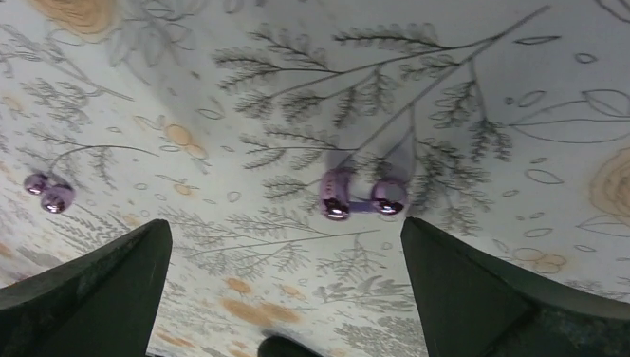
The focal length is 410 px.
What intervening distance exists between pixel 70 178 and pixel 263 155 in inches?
5.71

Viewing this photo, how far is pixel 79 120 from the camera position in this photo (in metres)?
0.176

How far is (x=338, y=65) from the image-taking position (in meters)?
0.111

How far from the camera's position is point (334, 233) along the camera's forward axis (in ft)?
0.592

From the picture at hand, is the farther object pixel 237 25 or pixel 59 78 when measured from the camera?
pixel 59 78

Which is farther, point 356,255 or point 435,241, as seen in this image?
point 356,255

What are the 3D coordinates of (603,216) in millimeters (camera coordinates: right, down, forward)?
(83, 11, 123)

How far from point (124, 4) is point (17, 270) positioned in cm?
57.5

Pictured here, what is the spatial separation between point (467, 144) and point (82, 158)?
184 mm

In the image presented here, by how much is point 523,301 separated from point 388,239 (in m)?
0.094

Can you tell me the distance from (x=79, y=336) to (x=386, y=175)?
0.099m

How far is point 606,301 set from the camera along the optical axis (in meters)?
0.077

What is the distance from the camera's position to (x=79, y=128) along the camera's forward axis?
182 millimetres

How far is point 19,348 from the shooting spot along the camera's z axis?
64mm

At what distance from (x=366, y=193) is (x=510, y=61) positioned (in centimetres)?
6.9

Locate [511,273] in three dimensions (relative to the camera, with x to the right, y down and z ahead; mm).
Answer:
(44, 21, 94)

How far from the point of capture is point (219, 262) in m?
0.253

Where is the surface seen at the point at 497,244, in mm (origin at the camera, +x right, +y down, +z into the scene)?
(65, 23, 150)

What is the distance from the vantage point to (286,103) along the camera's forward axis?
0.128 meters

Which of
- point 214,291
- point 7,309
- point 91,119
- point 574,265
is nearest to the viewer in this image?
point 7,309

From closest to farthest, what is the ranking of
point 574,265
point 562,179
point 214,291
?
point 562,179, point 574,265, point 214,291

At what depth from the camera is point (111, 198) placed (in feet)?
0.765

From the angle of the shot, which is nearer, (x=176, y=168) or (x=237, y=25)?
(x=237, y=25)
